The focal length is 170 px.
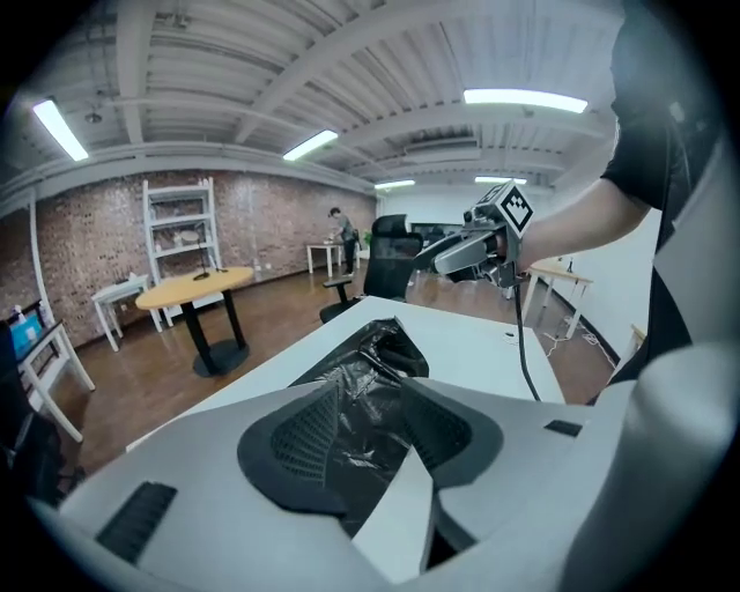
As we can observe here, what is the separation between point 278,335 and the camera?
1750 mm

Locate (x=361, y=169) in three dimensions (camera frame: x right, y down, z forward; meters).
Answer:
(-0.184, -3.586, 4.493)

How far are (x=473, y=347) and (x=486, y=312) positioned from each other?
2.521m

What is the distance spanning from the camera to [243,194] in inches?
108.47

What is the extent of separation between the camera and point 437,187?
5.035 meters

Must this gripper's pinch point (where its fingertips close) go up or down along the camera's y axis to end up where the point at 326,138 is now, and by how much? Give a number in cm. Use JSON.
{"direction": "up", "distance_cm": 228.2}

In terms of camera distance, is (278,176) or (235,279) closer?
(235,279)

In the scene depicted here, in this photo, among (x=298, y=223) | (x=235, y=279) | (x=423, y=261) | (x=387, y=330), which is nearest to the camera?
(x=423, y=261)

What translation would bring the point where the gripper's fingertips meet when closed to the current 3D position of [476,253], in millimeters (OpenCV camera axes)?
(135, -104, 96)

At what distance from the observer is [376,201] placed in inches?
248.95

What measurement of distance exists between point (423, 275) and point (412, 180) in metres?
2.930

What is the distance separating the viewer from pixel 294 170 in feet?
11.555

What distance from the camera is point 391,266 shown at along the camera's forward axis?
127.0cm

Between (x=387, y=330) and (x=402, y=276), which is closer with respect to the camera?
(x=387, y=330)

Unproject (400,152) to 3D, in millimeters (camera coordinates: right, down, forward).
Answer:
(827, -3520, 3662)

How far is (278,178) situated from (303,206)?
93.0 cm

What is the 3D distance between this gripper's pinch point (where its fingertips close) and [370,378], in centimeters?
24.2

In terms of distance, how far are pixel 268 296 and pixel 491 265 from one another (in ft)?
10.630

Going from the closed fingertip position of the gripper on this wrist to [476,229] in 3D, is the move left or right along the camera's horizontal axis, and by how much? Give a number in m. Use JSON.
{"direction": "right", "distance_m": 0.160}

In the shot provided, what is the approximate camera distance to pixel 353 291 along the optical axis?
3121 millimetres

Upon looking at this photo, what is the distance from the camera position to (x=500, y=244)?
0.666 ft

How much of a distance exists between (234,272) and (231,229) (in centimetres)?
219.2

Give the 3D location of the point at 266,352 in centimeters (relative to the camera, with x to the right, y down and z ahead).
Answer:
(-96.4, 57.4, 148.6)

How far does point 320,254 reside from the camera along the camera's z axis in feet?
15.748

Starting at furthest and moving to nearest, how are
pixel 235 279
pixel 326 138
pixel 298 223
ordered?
pixel 298 223, pixel 326 138, pixel 235 279

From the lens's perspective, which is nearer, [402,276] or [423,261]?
[423,261]

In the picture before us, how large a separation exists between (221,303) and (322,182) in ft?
12.834
